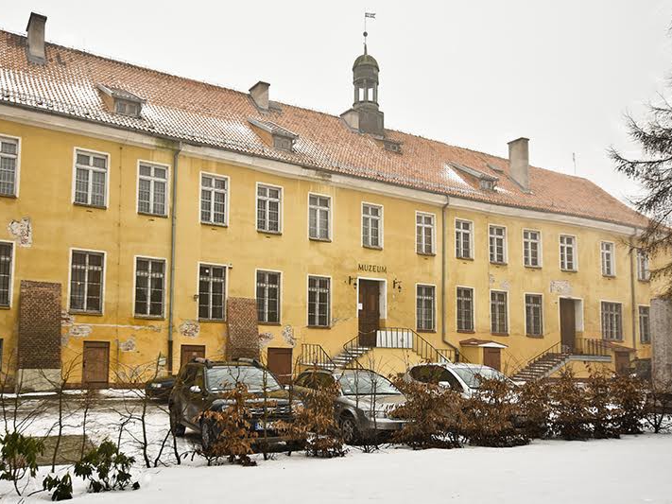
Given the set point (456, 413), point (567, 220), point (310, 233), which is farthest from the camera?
point (567, 220)

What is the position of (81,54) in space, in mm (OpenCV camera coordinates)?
(-9478, -7364, 27088)

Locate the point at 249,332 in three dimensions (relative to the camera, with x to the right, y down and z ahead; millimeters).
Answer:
(-2940, 2715, 24655)

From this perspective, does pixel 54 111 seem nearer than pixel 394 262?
Yes

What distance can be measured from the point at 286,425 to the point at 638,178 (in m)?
11.8

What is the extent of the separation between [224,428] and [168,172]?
14.8 m

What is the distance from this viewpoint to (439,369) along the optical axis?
17.0 m

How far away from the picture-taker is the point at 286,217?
1047 inches

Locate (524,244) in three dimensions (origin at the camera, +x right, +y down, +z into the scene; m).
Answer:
(8.52, -0.34, 33.28)

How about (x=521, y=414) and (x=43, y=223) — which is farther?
(x=43, y=223)

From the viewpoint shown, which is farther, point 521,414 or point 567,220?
point 567,220

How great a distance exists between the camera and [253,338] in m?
24.6

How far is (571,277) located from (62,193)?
23.2m

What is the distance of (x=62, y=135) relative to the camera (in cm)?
2225

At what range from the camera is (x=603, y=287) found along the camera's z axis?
3551 centimetres

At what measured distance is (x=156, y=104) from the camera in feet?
86.3

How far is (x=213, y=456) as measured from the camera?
1071 cm

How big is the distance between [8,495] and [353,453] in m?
5.68

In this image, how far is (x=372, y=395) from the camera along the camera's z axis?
13.5 meters

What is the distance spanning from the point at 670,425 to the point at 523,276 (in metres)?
17.4

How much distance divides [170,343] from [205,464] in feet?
42.3

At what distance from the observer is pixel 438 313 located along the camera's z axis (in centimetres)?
2994

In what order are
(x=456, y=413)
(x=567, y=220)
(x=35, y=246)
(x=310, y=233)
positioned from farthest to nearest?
(x=567, y=220) → (x=310, y=233) → (x=35, y=246) → (x=456, y=413)
